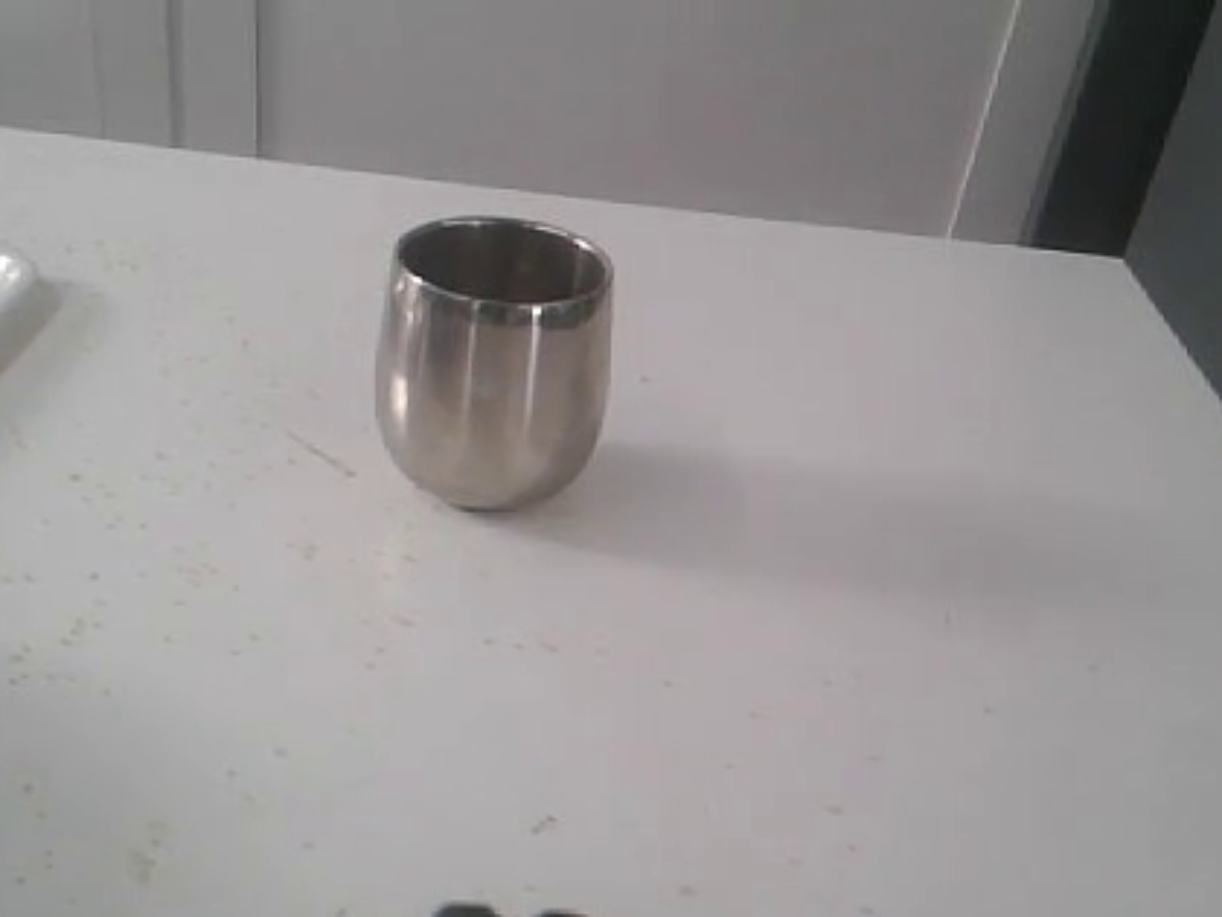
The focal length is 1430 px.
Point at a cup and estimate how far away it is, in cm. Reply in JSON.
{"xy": [496, 318], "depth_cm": 41.6}
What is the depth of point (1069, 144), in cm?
100.1
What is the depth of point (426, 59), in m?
1.062
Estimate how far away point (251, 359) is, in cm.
53.9
